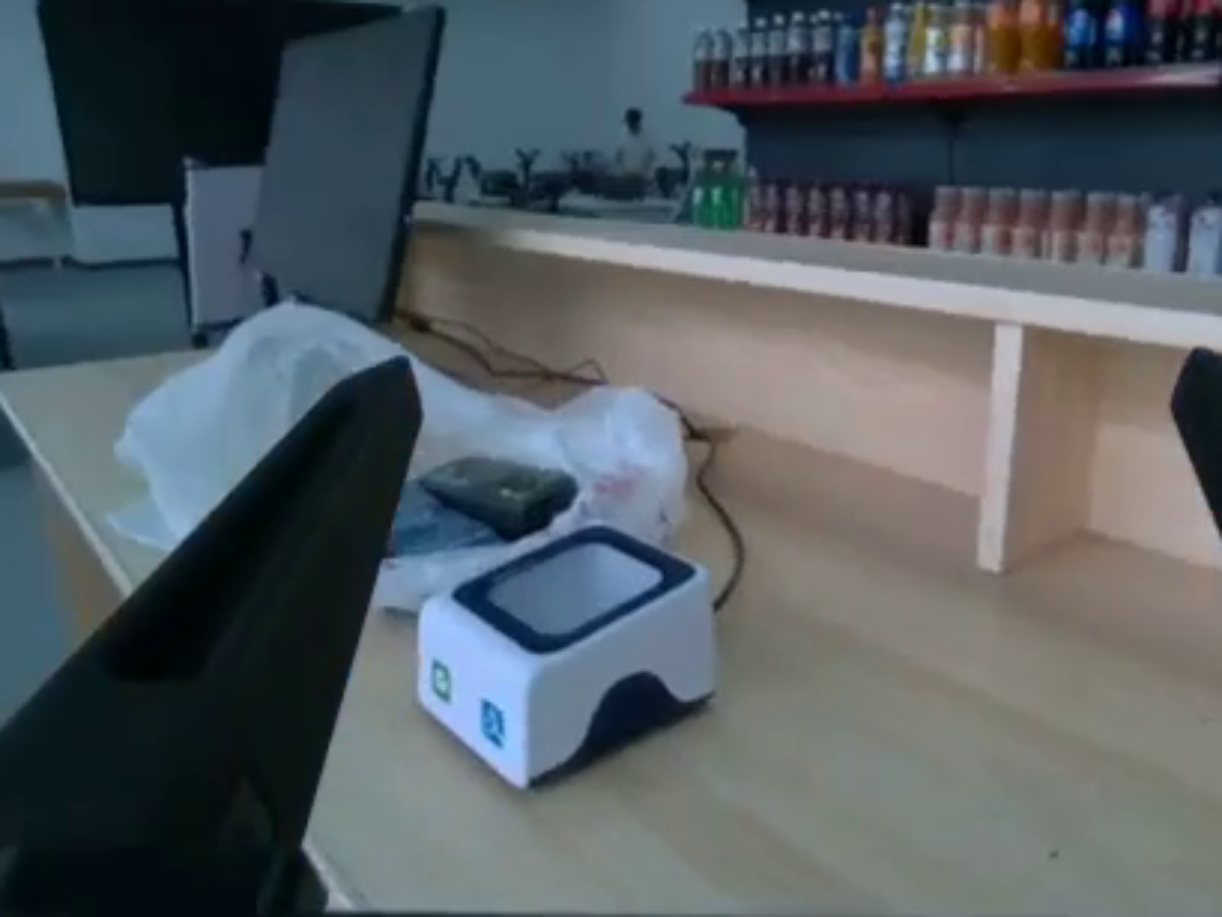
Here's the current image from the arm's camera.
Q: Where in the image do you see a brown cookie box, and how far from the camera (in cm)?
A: not in view
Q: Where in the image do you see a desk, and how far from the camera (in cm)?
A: (975, 757), 43.5 centimetres
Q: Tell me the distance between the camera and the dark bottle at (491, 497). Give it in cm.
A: approx. 65.7 centimetres
